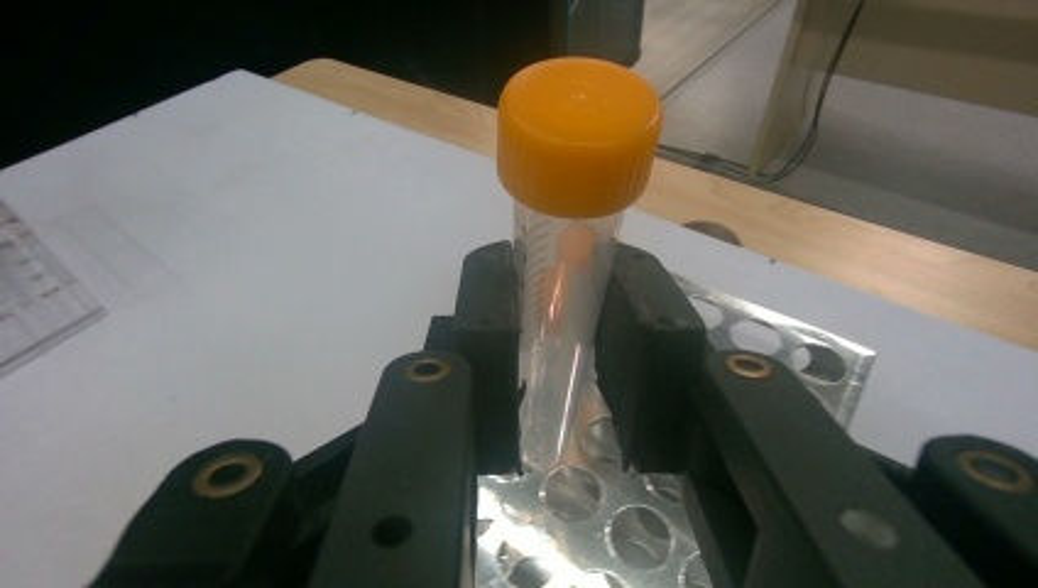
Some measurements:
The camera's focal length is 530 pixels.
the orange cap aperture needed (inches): 0.7
